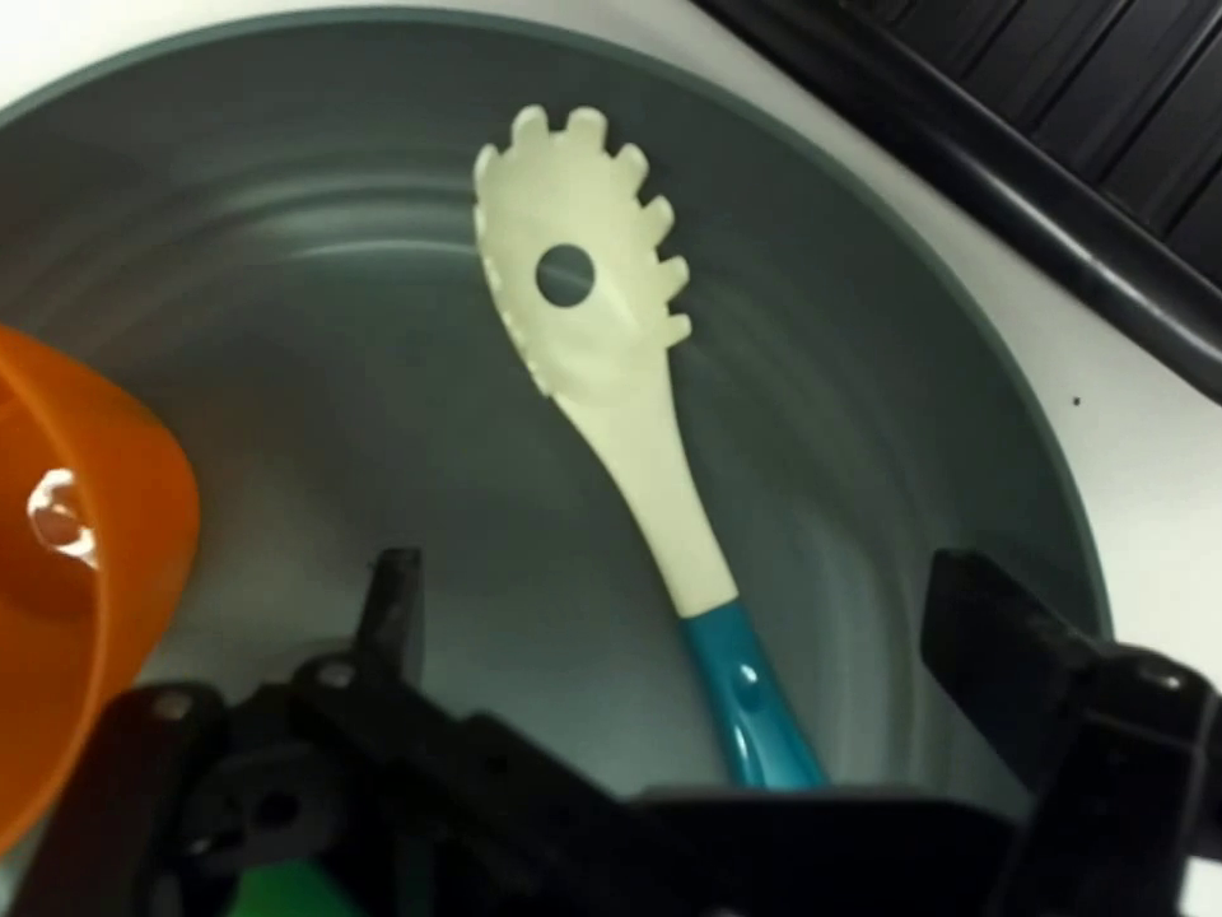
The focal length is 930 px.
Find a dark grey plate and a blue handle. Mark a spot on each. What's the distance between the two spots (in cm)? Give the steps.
Dark grey plate: pixel (196, 214), depth: about 17.7 cm
Blue handle: pixel (768, 753), depth: about 17.9 cm
Difference across the image: about 14.9 cm
Depth difference = 17.9 - 17.7 = 0.2 cm
Straight-line distance = sqrt(difference across the image^2 + depth difference^2) = sqrt(14.9^2 + 0.2^2) = 14.9 cm
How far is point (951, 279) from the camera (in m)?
0.155
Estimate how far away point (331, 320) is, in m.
0.186
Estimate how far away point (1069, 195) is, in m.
0.162
